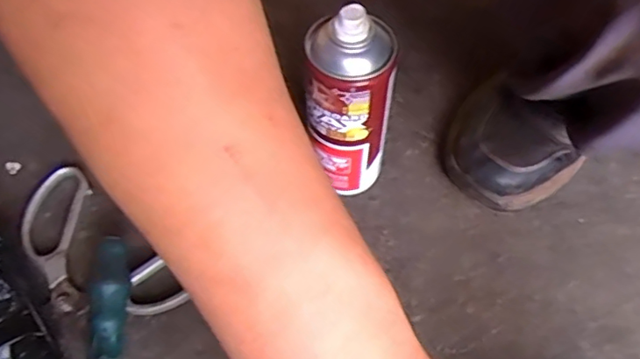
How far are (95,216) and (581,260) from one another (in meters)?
0.423

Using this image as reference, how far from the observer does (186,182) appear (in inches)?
7.62

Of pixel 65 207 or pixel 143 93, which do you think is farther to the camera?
pixel 65 207

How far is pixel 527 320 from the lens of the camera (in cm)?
43.6

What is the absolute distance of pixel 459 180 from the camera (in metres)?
0.475

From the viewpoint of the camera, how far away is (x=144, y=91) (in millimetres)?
193

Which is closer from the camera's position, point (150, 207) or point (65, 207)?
point (150, 207)

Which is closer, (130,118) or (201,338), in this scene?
(130,118)

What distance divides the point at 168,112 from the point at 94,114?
0.025 meters

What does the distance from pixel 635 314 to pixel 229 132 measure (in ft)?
1.281

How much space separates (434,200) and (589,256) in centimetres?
13.8

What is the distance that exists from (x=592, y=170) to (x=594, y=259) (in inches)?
3.65

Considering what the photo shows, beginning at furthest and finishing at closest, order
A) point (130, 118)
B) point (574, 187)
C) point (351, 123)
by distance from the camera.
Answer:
point (574, 187) → point (351, 123) → point (130, 118)

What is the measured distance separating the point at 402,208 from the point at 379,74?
14.9 centimetres

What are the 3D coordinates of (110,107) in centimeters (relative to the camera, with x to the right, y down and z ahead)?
(-7.0, -2.4, 19.2)

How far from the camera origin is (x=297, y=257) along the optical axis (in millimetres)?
196

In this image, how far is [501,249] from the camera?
0.468 m

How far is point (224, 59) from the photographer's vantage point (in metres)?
0.204

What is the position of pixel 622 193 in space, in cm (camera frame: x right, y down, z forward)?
(27.6, 1.2, 49.8)

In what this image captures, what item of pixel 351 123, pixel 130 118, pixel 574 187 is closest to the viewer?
pixel 130 118

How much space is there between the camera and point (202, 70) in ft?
0.653

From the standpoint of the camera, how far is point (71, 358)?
43.1 centimetres

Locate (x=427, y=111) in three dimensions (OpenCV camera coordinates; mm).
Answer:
(105, -66, 543)
